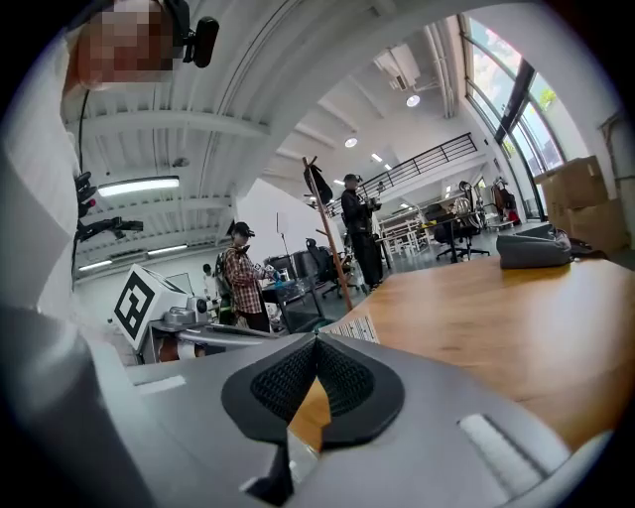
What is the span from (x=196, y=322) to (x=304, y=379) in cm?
13.6

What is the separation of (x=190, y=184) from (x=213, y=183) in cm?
40.9

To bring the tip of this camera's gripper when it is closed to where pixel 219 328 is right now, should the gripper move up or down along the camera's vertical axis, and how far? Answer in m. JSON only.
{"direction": "down", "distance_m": 0.034}

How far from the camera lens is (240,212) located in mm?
2669

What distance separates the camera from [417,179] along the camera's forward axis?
15.041 feet

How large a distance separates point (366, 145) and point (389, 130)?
3.586ft

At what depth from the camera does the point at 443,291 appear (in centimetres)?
45.8

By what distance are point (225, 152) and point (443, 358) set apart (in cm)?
278.4

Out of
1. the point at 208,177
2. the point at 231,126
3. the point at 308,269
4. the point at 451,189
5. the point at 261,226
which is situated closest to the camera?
the point at 231,126

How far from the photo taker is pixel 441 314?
0.336 metres

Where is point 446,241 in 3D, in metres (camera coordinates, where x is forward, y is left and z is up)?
(2.181, -2.296, 0.248)

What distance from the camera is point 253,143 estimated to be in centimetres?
172.5

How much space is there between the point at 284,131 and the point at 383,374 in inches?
86.42

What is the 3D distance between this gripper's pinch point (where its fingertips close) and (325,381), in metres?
0.041

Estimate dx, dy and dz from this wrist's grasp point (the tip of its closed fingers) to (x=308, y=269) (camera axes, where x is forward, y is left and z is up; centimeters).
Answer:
(357.7, 24.2, -29.3)

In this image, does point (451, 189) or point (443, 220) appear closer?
point (443, 220)

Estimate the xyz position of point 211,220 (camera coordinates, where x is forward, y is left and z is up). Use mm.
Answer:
(3474, 2850, 933)

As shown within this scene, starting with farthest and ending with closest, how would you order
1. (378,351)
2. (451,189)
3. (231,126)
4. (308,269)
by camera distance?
1. (451,189)
2. (308,269)
3. (231,126)
4. (378,351)

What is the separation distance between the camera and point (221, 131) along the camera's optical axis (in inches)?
48.48

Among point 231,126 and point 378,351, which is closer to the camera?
point 378,351

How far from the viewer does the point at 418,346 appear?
0.858ft

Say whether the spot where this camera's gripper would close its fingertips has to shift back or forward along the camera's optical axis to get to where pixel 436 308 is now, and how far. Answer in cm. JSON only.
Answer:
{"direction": "forward", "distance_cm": 27.1}

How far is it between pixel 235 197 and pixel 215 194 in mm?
487

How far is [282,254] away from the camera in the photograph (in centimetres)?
322.1

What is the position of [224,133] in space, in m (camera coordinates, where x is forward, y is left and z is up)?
(1.417, 1.199, 1.569)

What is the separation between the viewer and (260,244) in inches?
112.42

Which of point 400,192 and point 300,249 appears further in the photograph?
point 400,192
